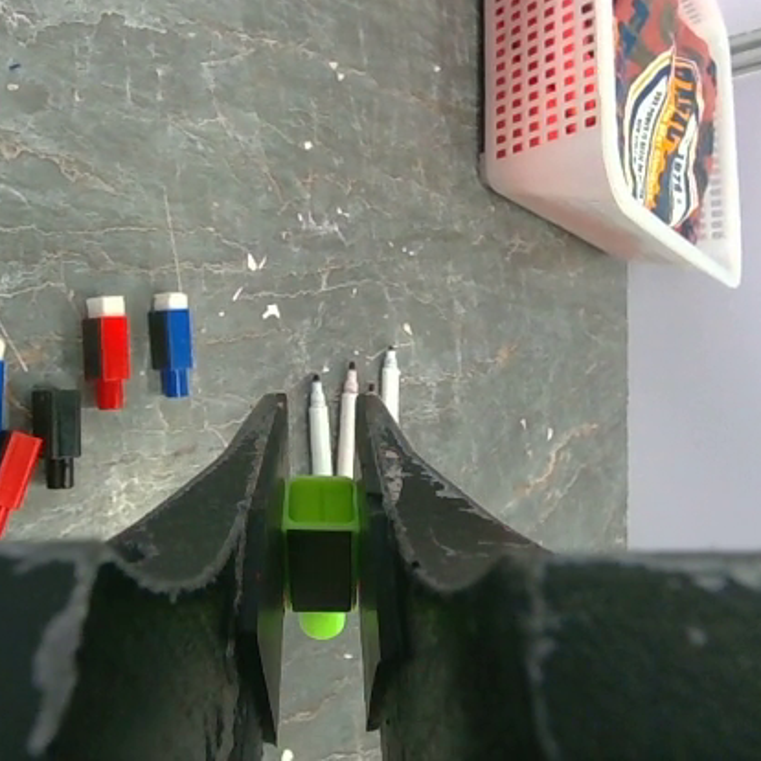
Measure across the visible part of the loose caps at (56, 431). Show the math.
Physical size ≈ 3.4 cm
Edge pixels: (56, 388), (56, 488)
Size in pixels = 488 - 388 = 100 px
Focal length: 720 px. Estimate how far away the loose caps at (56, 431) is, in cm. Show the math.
Depth = focal length × physical size / size in pixels = 720 × 3.4 / 100 = 24.5 cm
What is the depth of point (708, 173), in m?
0.60
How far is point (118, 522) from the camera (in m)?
0.27
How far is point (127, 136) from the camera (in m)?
0.28
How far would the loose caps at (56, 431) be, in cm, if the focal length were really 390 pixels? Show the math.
Depth = focal length × physical size / size in pixels = 390 × 3.4 / 100 = 13.3 cm
